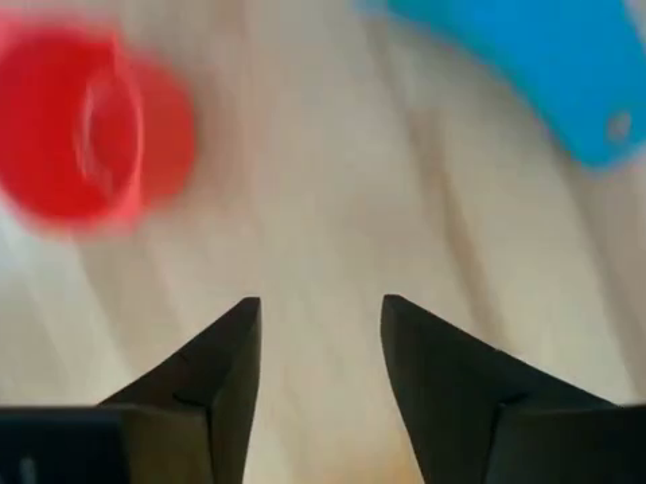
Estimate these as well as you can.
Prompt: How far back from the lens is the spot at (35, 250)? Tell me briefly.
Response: Roughly 23.9 cm.

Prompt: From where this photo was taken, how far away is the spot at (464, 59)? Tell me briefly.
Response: I'd estimate 17.3 cm.

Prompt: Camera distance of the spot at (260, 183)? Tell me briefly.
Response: It's 20.1 cm away.

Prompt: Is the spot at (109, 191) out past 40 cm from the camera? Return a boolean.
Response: false

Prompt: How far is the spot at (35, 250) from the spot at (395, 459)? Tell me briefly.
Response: ~22.6 cm

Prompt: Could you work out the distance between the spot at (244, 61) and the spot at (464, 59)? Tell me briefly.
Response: Roughly 9.2 cm in a straight line.

